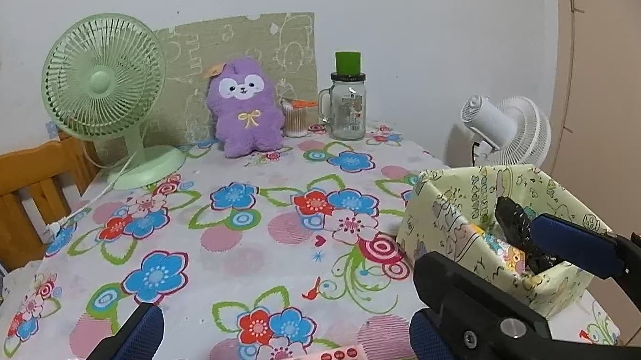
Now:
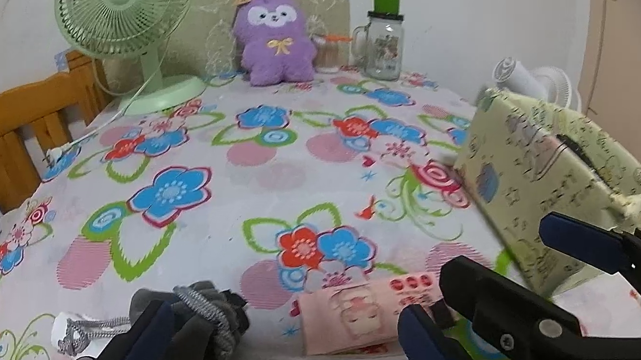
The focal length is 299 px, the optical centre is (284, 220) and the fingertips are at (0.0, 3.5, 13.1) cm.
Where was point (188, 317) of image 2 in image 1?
out of view
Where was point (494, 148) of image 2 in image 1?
[425, 228]
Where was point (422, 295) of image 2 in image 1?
out of view
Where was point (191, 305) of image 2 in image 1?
out of view
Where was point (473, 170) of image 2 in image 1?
[411, 245]
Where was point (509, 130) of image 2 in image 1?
[435, 215]
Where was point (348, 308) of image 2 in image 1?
out of view
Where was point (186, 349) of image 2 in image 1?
out of view
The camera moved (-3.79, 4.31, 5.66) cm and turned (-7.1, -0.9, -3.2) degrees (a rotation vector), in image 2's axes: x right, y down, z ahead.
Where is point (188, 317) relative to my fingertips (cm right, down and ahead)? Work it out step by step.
Same point in image 1: out of view, so can't triangulate
Depth ≈ 12.9 cm
Right of the camera ≈ -4.5 cm
Down from the camera ≈ 4.5 cm
Offset = (right, down, depth) - fingertips = (-4.5, 4.5, 12.9) - (0.0, 3.5, 13.1) = (-4.5, 1.0, -0.2) cm
If I closed now, would that point be between the fingertips? maybe
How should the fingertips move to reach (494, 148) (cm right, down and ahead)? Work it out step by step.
Same point in image 1: (425, 228)
Lens distortion: too large to triangulate
Depth ≈ 19.6 cm
Right of the camera ≈ 17.3 cm
Down from the camera ≈ -6.0 cm
Offset = (right, down, depth) - fingertips = (17.3, -6.0, 19.6) - (0.0, 3.5, 13.1) = (17.3, -9.5, 6.5) cm
If I closed now, would that point be between the fingertips? no
